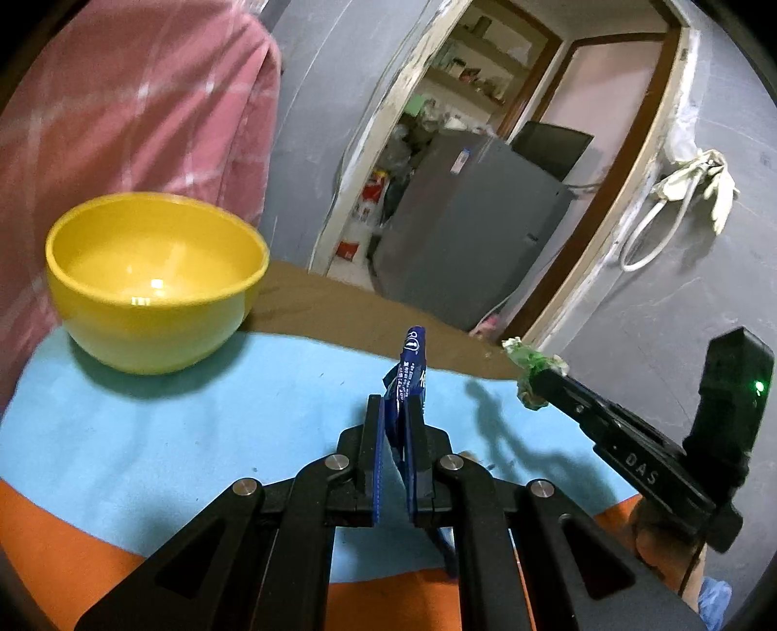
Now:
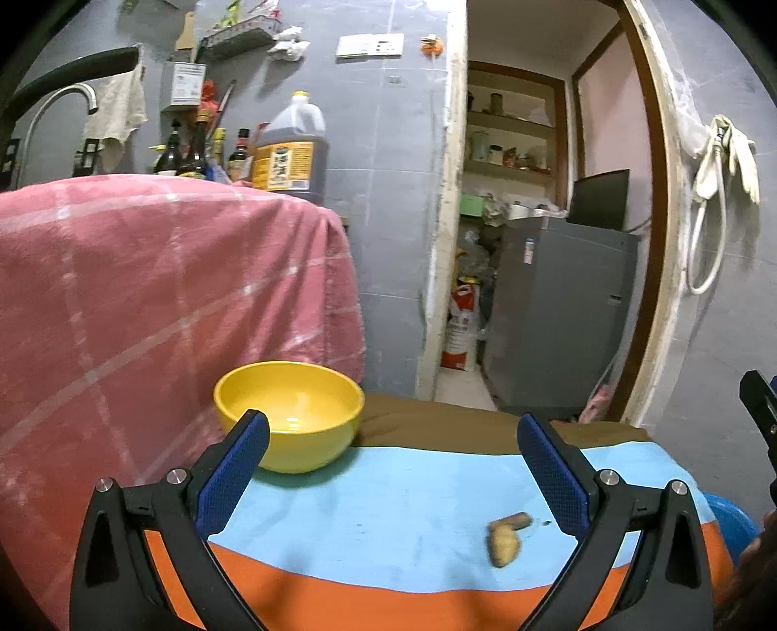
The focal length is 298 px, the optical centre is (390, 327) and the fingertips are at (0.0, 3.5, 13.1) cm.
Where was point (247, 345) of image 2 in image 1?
[121, 172]
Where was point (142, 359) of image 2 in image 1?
out of view
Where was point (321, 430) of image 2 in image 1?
[196, 302]
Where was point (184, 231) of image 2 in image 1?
out of view
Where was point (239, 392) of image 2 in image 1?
[88, 239]
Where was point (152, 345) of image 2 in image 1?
out of view
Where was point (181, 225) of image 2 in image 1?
out of view
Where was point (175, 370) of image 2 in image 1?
[7, 199]
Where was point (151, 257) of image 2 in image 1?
out of view
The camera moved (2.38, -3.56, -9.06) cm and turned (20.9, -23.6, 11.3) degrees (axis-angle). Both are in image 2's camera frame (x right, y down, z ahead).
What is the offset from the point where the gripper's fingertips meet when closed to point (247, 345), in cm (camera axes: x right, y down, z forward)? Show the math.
In image 1: (121, 172)
Lens distortion: too large to triangulate
Depth ~ 31.4 cm
Right of the camera ~ -16.4 cm
Down from the camera ~ 2.1 cm
Offset = (right, down, depth) - fingertips = (-16.4, 2.1, 31.4) - (0.0, 3.5, 13.1) = (-16.4, -1.4, 18.3) cm
Between the fingers? no
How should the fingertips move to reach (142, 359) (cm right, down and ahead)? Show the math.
In image 1: out of view, so can't triangulate
Depth ~ 16.2 cm
Right of the camera ~ -18.3 cm
Down from the camera ~ 2.4 cm
Offset = (right, down, depth) - fingertips = (-18.3, 2.4, 16.2) - (0.0, 3.5, 13.1) = (-18.3, -1.1, 3.1) cm
Between the fingers? no
